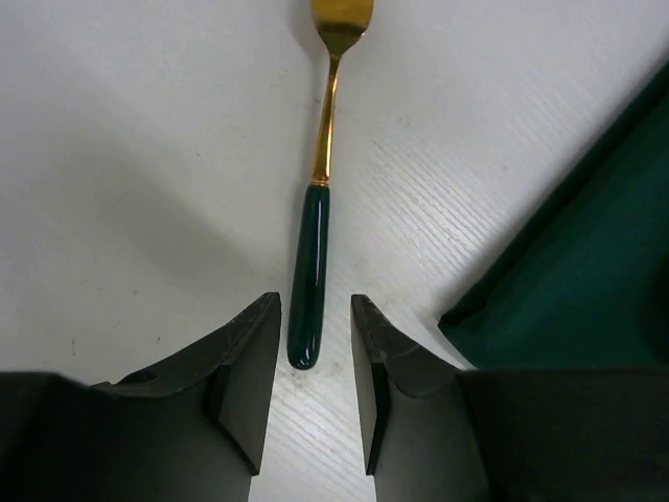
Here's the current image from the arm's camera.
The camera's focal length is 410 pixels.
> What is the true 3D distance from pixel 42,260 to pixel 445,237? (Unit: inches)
Roughly 6.8 in
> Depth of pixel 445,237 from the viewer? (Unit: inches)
Roughly 7.4 in
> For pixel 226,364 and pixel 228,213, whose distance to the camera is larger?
Pixel 228,213
